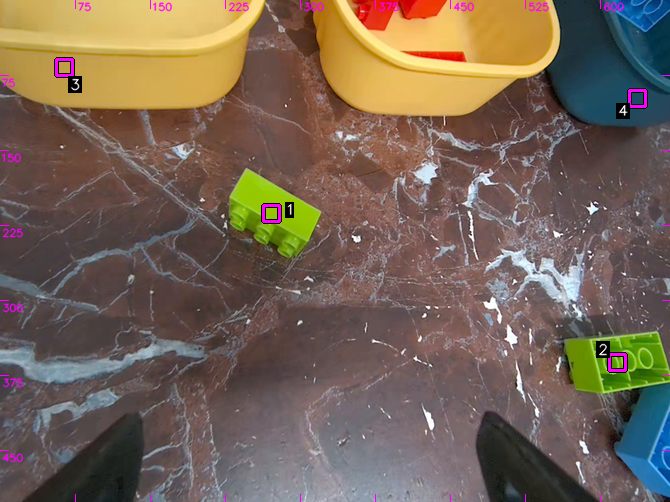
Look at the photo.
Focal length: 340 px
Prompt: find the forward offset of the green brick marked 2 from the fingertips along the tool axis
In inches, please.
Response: Still 4.2 inches.

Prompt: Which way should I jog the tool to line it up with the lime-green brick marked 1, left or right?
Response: Going by the photo, left.

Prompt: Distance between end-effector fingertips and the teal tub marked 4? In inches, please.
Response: Around 13.6 inches to the teal tub marked 4.

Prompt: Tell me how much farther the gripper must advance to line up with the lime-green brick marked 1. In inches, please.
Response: 4.3 inches more.

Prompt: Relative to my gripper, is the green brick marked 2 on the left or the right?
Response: Right, I think.

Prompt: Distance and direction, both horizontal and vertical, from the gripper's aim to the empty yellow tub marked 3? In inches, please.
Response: The offset is 4.5 inches to the left and 3.3 inches up.

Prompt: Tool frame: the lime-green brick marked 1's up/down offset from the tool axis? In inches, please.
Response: Move 0.7 inches up.

